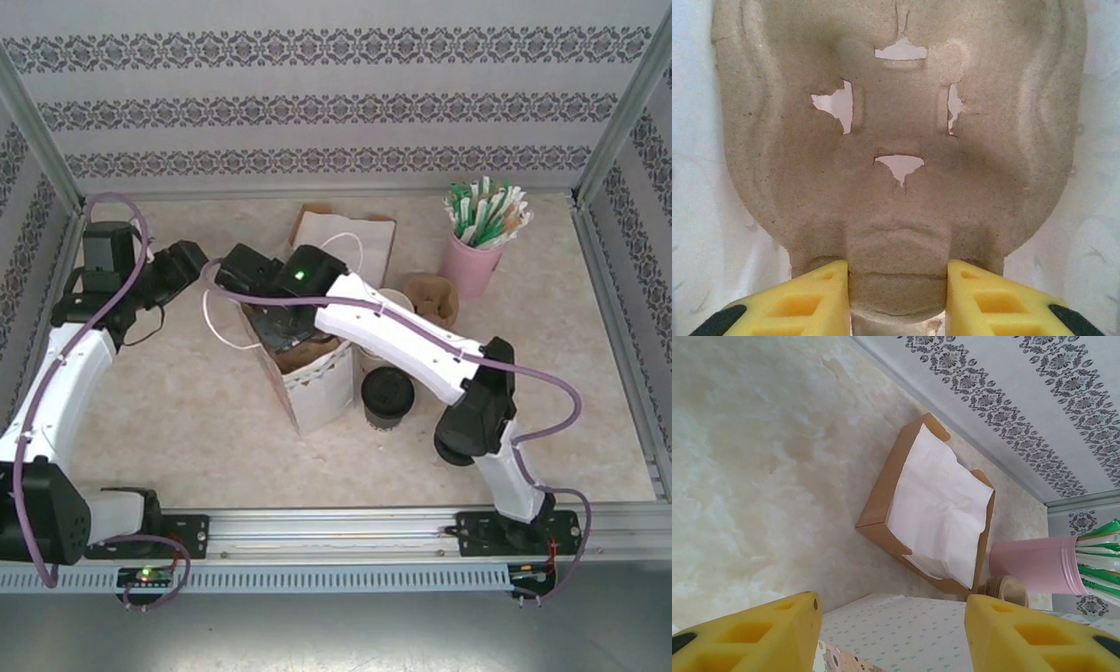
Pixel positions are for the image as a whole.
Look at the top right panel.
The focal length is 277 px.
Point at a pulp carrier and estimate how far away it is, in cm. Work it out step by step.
Position in the image: (896, 210)
Edge pixels: (728, 168), (1070, 168)
Apparent size = 1070 − 728 = 342 px
True size ≈ 10.1 cm
Distance from the camera = focal length × true size ÷ apparent size = 277 × 10.1 ÷ 342 = 8.2 cm
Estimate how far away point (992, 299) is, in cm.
7.1
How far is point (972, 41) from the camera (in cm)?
8.3
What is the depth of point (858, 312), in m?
0.086
